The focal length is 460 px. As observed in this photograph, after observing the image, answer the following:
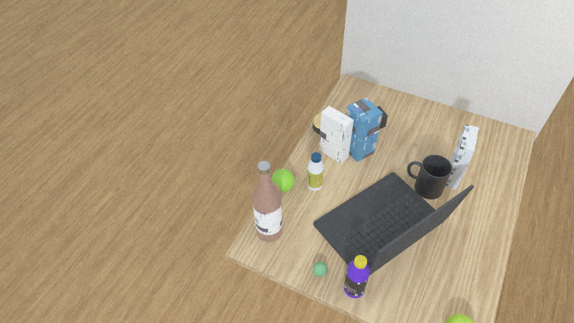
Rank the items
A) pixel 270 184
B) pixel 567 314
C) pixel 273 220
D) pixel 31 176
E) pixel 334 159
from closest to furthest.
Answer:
pixel 270 184
pixel 273 220
pixel 334 159
pixel 567 314
pixel 31 176

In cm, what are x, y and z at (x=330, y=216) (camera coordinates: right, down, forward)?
(12.9, 16.1, 133.8)

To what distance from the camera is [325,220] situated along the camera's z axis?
1329 mm

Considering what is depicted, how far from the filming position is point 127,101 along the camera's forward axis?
2585mm

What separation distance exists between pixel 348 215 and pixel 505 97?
2.240 ft

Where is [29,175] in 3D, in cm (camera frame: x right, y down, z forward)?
(-127.2, 7.1, 225.5)

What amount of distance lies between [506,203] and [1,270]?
1982mm

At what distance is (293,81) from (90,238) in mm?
1376

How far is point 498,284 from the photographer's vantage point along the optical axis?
1209 millimetres

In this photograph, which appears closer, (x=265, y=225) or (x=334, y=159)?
(x=265, y=225)

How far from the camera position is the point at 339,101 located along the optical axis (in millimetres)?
1663

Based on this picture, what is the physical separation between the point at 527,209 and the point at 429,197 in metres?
0.98

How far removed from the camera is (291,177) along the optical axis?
4.520 ft

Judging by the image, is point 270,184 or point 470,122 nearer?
point 270,184

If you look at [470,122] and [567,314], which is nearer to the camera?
[470,122]

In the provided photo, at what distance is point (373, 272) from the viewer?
4.004 ft

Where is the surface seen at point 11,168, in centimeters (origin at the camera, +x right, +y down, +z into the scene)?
(-138.4, 3.4, 228.8)

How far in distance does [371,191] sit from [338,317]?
654mm

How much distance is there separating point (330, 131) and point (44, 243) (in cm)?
142.1

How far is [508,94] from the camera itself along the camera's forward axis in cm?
149.9

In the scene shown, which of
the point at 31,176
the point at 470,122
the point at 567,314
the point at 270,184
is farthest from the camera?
the point at 31,176

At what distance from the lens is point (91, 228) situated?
6.753 feet

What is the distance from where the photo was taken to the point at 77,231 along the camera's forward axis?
6.722 feet
